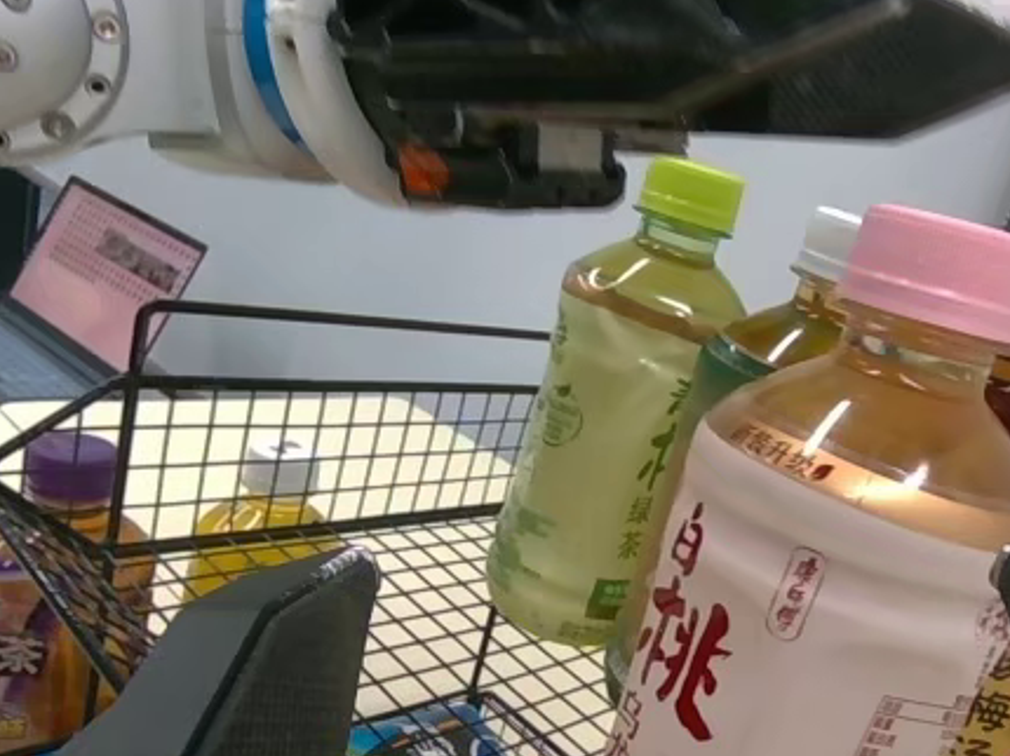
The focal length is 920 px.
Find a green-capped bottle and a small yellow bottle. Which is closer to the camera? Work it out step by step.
Green-capped bottle: at (647, 299), depth ~ 26.5 cm
Small yellow bottle: at (280, 473), depth ~ 36.5 cm
Comparison: 26.5 < 36.5
Closer to the camera: green-capped bottle
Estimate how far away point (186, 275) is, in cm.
107.1
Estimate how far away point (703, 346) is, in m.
0.244
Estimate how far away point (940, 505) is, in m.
0.140
